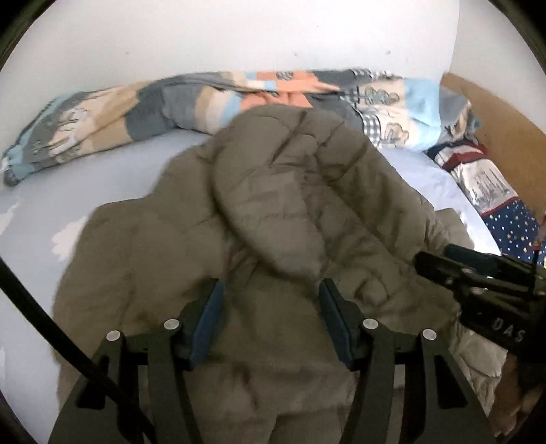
Report the depth value at the surface at (434, 156). (Unit: cm)
roughly 53 cm

Ranking the surface at (373, 370) and the surface at (317, 320) by distance from the camera, which comes out farther?
the surface at (317, 320)

Depth ordering question: the surface at (363, 119) in front of the surface at (318, 382) relative to the camera? Reply YES or NO.
NO

For this image, determine the depth of the surface at (320, 99). (Unit: cm)
roughly 44 cm

Quick one: depth of the surface at (167, 149), in cm?
roughly 39 cm

Report the point-to-point distance between the surface at (167, 149) and the surface at (318, 382). (Unit: cm)
roughly 47 cm

